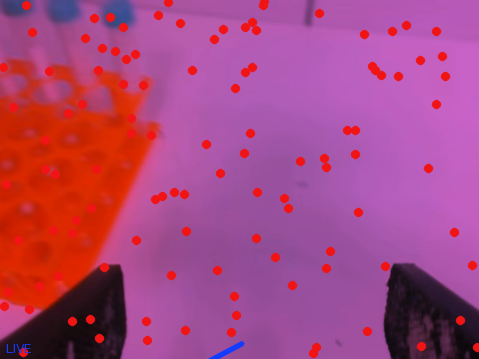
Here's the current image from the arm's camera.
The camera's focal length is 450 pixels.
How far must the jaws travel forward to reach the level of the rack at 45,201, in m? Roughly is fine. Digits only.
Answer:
0.15
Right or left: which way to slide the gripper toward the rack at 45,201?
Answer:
left
